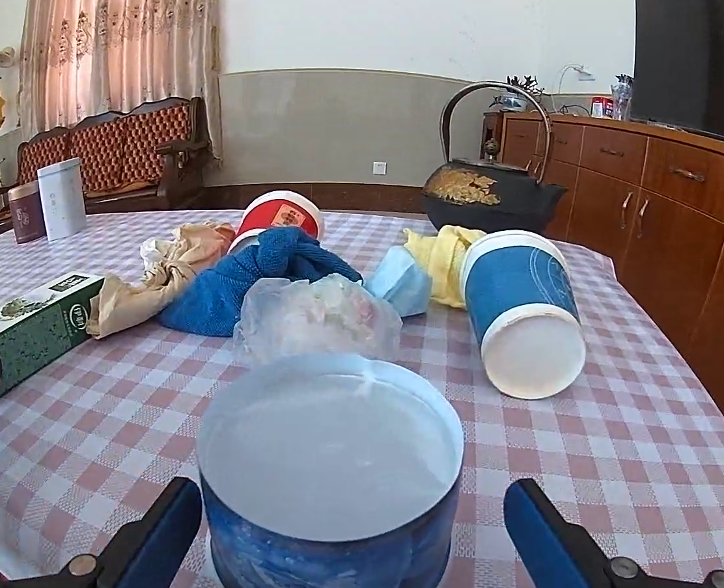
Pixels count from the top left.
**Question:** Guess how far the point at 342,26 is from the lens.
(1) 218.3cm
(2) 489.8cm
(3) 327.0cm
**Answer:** 1

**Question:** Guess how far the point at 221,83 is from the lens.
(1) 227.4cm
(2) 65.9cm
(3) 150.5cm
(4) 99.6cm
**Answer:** 1

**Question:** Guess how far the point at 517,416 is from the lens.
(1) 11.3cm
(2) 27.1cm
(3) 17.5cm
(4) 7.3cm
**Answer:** 3

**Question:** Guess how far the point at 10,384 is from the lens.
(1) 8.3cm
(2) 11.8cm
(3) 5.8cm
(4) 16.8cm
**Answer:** 4

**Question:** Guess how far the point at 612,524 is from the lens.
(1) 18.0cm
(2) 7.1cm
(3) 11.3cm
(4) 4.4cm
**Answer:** 3

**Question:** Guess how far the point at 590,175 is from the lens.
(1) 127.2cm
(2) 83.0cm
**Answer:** 1

